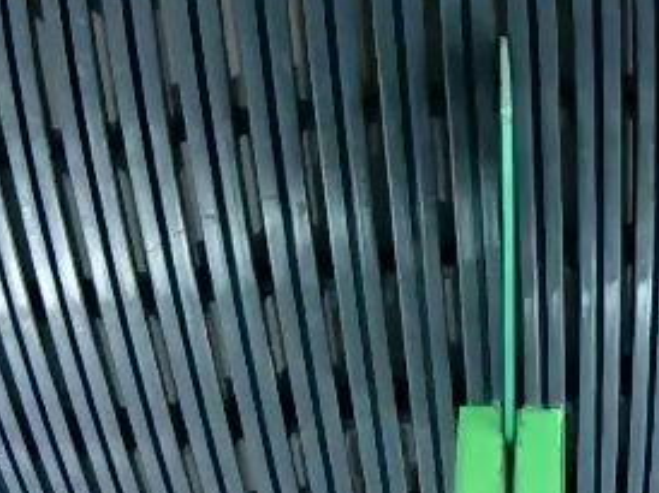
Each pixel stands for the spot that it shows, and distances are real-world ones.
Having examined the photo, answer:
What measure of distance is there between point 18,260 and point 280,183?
75 millimetres

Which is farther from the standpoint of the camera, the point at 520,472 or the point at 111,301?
the point at 111,301

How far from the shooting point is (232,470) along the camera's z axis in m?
0.245

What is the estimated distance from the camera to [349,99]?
0.670 feet

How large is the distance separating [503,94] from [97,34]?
0.330ft

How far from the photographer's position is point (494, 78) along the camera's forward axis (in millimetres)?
201

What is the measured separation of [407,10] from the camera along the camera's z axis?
7.67 inches

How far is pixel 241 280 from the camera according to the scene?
223mm

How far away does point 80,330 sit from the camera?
22.9cm

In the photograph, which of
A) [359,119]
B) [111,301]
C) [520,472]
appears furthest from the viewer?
[111,301]

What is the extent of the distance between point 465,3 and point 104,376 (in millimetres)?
139

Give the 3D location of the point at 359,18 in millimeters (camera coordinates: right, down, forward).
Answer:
(6, -54, 199)

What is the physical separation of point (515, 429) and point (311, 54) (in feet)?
0.340

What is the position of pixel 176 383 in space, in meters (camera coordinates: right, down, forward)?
(-0.044, 0.038, 0.238)

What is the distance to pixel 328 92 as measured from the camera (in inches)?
8.00

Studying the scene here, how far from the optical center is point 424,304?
226 mm

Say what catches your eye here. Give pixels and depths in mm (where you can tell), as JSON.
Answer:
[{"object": "BCB", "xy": [506, 227]}, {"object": "rack", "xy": [157, 299], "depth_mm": 225}]

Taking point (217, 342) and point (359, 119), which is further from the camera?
point (217, 342)
